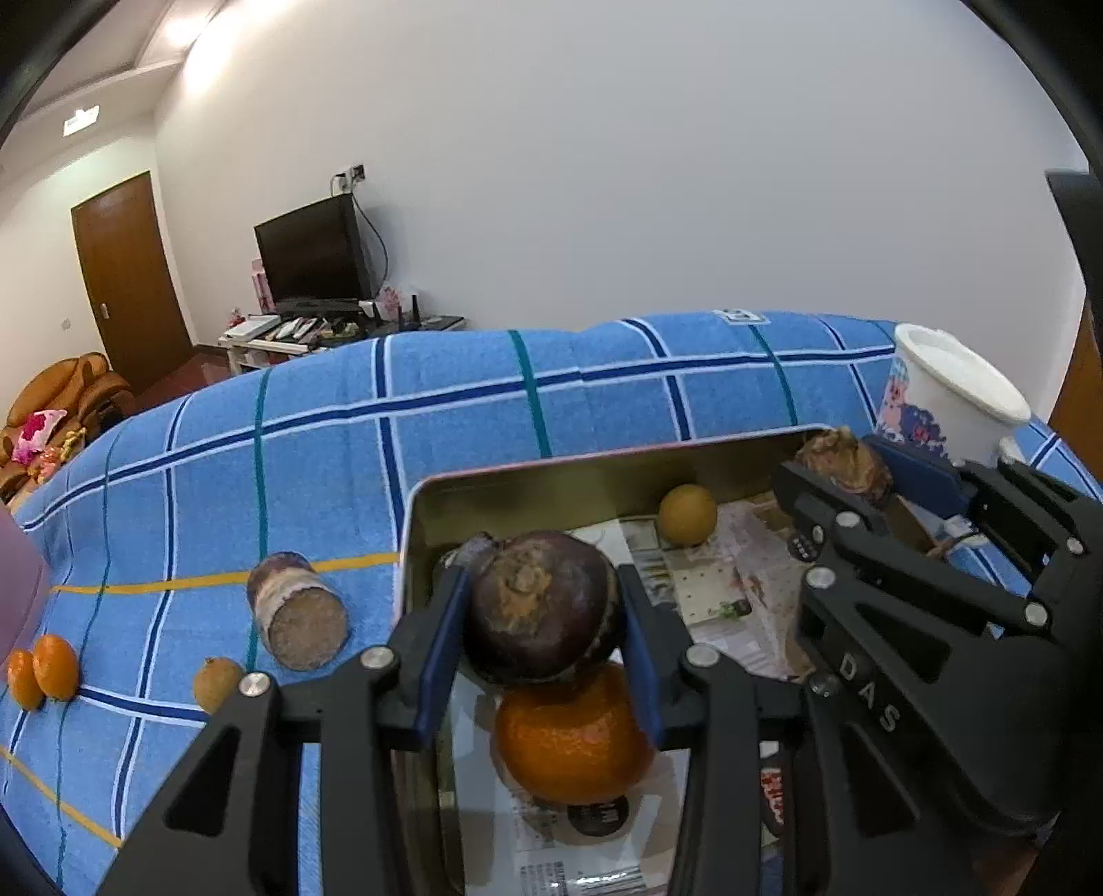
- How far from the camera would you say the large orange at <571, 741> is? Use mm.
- I'd say 91 millimetres.
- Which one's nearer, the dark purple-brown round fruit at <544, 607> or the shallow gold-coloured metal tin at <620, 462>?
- Pretty sure it's the dark purple-brown round fruit.
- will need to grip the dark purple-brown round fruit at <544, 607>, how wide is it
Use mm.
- I'd say 39 millimetres.
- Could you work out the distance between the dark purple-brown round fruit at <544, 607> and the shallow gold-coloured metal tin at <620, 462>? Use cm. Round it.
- Estimated: 9 centimetres.
